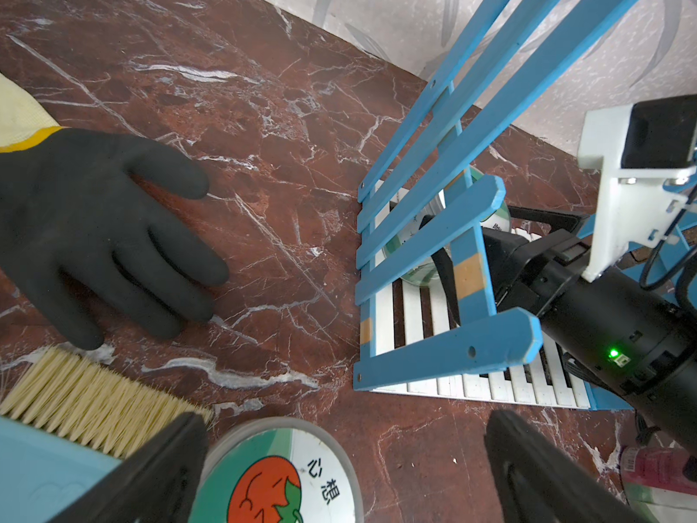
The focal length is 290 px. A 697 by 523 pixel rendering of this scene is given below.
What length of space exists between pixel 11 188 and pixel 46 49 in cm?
15.3

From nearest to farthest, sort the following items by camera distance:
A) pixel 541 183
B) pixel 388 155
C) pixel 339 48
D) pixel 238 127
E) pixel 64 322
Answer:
pixel 64 322 < pixel 388 155 < pixel 238 127 < pixel 339 48 < pixel 541 183

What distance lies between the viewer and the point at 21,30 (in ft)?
0.837

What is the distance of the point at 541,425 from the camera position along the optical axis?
31.9 cm

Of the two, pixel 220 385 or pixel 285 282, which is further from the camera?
pixel 285 282

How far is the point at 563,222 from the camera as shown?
0.238 meters

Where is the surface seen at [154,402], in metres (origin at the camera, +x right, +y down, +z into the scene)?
(-0.125, 0.085, 0.187)

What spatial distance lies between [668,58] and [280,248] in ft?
2.430

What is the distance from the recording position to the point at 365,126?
15.57 inches

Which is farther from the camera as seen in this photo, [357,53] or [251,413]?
[357,53]

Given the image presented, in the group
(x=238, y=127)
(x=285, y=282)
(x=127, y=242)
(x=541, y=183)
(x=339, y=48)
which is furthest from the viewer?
(x=541, y=183)

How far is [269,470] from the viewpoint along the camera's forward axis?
0.135 metres

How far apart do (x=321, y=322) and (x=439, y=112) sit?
0.184 m

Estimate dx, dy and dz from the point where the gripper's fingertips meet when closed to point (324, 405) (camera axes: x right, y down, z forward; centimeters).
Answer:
(-1.9, 5.9, 14.2)

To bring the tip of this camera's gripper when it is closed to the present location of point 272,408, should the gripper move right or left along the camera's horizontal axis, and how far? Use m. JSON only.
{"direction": "left", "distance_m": 0.057}

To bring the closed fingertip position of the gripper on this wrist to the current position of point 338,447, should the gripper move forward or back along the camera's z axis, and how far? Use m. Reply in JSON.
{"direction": "forward", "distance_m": 0.056}

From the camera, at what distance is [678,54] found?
511 millimetres

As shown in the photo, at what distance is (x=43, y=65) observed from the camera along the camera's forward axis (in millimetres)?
251

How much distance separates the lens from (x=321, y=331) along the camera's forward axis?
0.260m

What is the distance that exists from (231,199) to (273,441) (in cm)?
20.5

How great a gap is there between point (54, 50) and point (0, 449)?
0.304 m

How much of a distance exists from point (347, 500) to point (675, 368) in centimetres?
17.6

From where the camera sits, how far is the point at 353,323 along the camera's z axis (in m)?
0.275

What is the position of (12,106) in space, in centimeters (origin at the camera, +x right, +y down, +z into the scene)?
(-25.3, -11.0, 21.7)

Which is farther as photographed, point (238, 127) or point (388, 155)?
point (238, 127)

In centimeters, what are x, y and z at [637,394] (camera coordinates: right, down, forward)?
(15.8, 6.8, 16.2)

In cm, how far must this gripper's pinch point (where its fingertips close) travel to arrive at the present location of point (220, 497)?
7.5
